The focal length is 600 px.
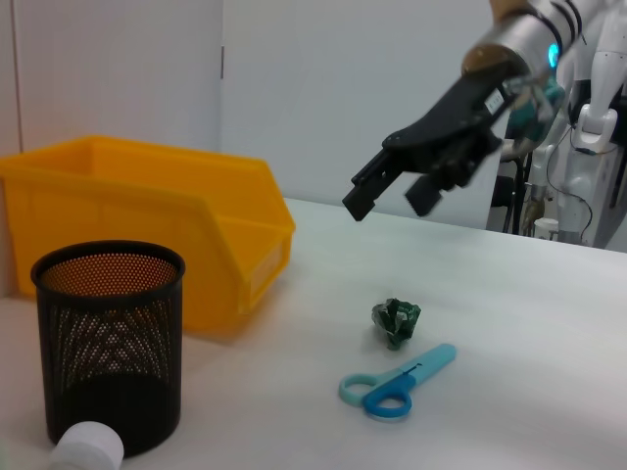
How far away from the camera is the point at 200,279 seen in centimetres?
45.8

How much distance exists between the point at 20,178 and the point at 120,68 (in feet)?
0.67

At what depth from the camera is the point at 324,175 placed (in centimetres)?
86.6

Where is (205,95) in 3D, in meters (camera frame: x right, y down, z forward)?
(-0.139, -0.196, 0.825)

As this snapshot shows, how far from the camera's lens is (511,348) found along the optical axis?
1.660 ft

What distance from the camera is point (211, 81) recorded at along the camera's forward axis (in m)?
0.83

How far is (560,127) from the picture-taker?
6.690ft

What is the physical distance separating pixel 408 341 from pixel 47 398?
0.925ft

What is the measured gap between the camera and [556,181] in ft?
5.96

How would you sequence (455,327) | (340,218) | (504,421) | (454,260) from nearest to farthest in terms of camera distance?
(504,421) → (455,327) → (454,260) → (340,218)

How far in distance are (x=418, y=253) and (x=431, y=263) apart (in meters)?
0.03

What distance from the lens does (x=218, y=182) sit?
566mm

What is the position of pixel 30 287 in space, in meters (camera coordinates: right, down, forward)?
(-0.236, 0.043, 0.516)

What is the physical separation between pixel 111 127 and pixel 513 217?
2008mm

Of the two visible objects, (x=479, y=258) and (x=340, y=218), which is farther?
(x=340, y=218)

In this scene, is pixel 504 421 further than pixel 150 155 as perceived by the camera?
No

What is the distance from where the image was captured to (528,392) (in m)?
0.44

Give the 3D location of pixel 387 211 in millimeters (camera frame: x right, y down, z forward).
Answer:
(116, -37, 855)

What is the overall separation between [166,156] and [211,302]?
0.588 ft

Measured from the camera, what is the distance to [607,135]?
1715 millimetres

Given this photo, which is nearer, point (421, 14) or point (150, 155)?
point (150, 155)

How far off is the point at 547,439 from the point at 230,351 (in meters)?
0.23

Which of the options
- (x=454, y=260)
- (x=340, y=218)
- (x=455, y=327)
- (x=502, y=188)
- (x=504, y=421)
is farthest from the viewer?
(x=502, y=188)
